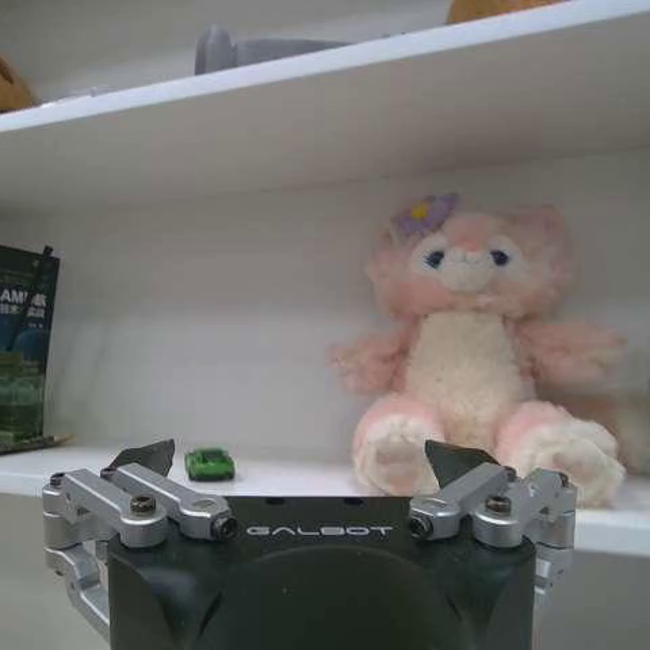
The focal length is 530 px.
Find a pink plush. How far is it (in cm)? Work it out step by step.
Location: (473, 285)
Opposite edges: (333, 358), (618, 355)
Size in pixels = sqrt((618 - 333)^2 + (358 - 355)^2) = 285 px
Physical size: about 23.6 cm
Depth = focal length * physical size / size in pixels = 530 * 23.6 / 285 = 43.9 cm
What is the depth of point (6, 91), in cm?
72.0
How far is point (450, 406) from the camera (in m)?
0.444
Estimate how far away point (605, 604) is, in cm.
52.6
